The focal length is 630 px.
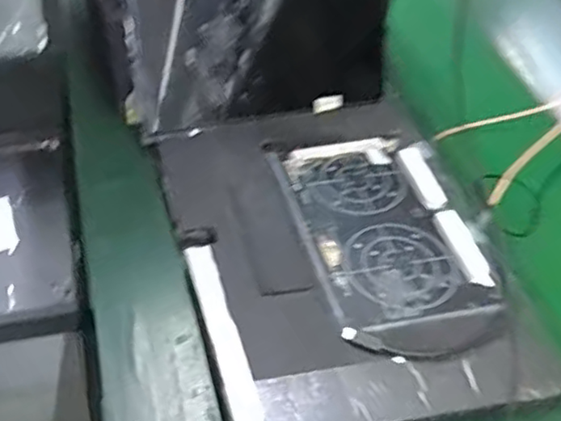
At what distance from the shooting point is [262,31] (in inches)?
26.89

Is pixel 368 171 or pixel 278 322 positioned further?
pixel 368 171

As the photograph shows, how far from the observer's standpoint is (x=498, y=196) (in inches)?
23.34

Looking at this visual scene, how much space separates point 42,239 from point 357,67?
0.39m

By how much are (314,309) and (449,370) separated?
11.0cm

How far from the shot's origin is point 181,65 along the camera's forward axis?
2.137ft

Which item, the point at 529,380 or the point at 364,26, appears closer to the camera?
the point at 529,380

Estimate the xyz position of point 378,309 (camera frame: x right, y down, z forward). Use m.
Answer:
(0.077, 0.082, 0.526)

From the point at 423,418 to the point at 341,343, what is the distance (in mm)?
79

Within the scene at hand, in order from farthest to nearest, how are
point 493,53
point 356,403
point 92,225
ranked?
point 493,53 → point 92,225 → point 356,403

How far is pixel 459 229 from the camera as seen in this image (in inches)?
23.18

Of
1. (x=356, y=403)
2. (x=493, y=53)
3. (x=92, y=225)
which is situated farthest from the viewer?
(x=493, y=53)

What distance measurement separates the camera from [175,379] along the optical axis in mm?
483

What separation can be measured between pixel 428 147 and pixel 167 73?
27.1cm

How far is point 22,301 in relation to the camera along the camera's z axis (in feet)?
2.02

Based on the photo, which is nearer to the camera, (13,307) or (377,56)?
(13,307)

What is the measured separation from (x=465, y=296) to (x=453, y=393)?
0.09 m

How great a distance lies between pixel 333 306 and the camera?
1.699ft

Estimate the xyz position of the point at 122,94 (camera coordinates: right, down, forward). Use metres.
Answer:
(-0.172, -0.125, 0.677)

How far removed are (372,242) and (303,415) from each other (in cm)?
18.1

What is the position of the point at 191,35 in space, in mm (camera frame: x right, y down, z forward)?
(-92, -176, 652)

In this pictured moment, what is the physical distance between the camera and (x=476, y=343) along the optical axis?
52.2 centimetres

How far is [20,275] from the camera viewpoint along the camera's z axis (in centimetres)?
63.8
